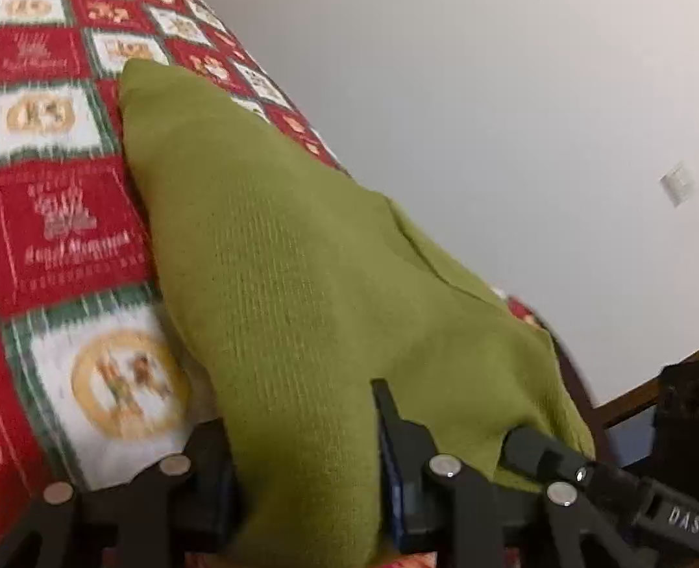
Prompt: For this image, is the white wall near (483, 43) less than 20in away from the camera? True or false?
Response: false

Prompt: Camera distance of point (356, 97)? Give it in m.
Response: approx. 1.224m

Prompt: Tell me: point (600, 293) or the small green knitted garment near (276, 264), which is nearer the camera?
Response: the small green knitted garment near (276, 264)

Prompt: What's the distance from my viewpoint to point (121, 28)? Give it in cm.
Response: approx. 28.5cm

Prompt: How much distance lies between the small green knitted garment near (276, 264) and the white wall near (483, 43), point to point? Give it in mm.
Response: approx. 1168mm

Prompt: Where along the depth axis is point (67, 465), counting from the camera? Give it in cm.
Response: approx. 10.2cm

